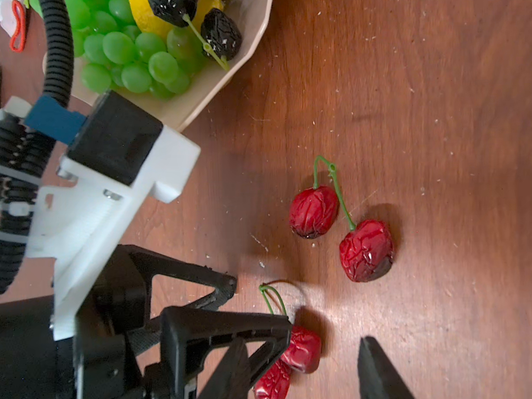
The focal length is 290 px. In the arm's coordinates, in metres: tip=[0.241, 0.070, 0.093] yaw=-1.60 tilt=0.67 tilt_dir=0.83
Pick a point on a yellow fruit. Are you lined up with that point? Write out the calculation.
Yellow fruit: pixel (150, 24)
Where the gripper would land if lowered straight down: (371, 281)
Offset right in the image ≈ -0.139 m
Offset up in the image ≈ 0.145 m
Image right, in the arm's axes = (cos(yaw), sin(yaw)) = (cos(-1.60), sin(-1.60)) = (-0.029, -1.000)
Image up, in the arm's axes = (-sin(yaw), cos(yaw)) = (1.000, -0.029)
Move = offset right * image right + offset up * image up = -0.139 * (-0.029, -1.000) + 0.145 * (1.000, -0.029) = (0.149, 0.135) m
Target = tip + move = (0.241, 0.070) + (0.149, 0.135) = (0.390, 0.205) m
Distance to move = sqrt(0.149^2 + 0.135^2) = 0.201 m
Lined up (within 0.02 m)? 0.201 >= 0.02, so no
